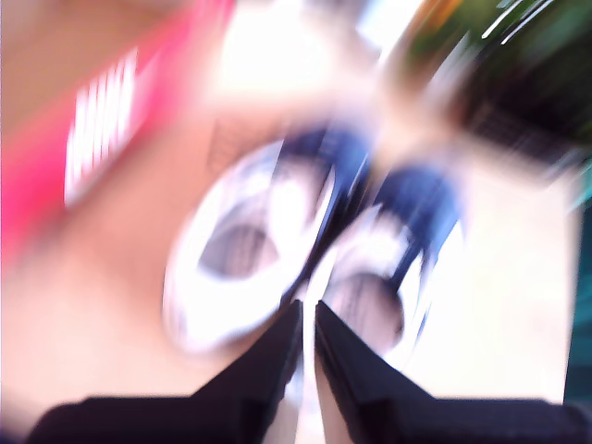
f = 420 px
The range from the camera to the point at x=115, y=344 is 0.301m.
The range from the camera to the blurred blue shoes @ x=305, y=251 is 0.292m.
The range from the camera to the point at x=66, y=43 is 0.429m.
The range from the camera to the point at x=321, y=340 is 0.104m.
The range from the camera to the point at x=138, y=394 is 0.296m.
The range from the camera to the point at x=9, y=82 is 0.391m.
